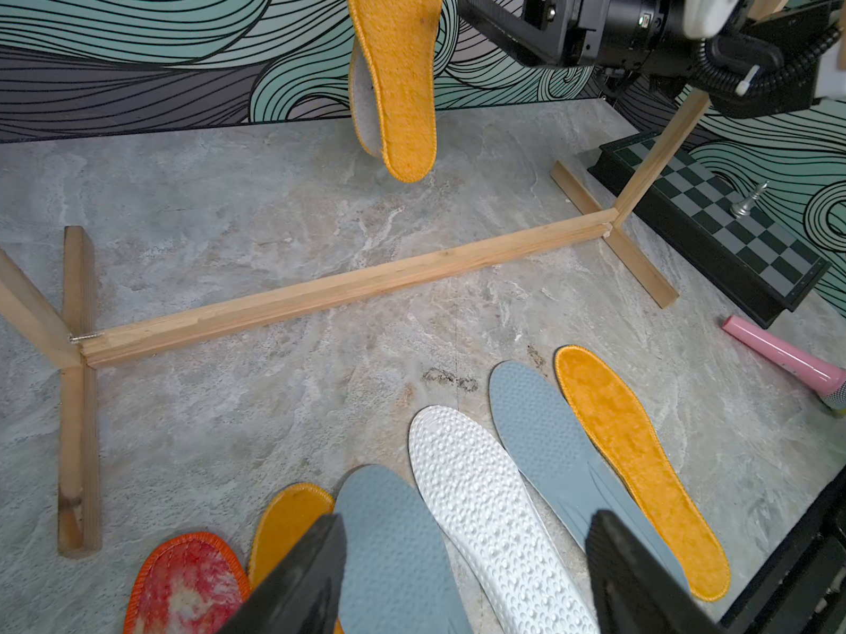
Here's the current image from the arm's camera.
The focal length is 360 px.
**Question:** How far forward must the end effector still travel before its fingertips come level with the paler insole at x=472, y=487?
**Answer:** 15.1 centimetres.

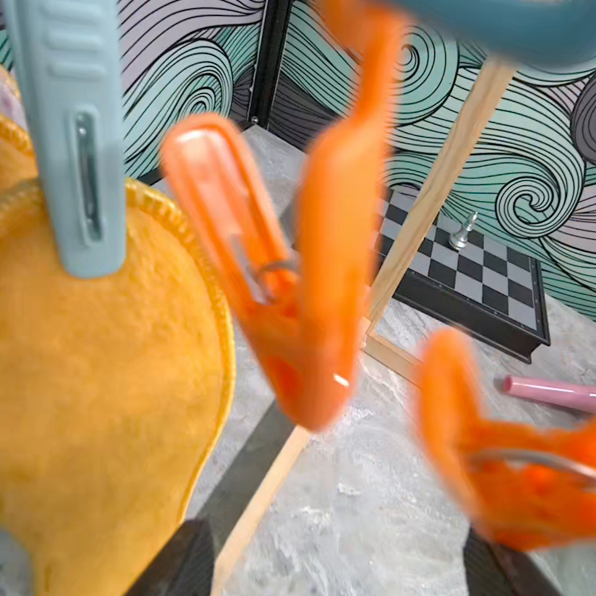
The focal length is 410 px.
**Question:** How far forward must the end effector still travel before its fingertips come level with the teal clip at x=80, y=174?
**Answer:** 3.6 centimetres.

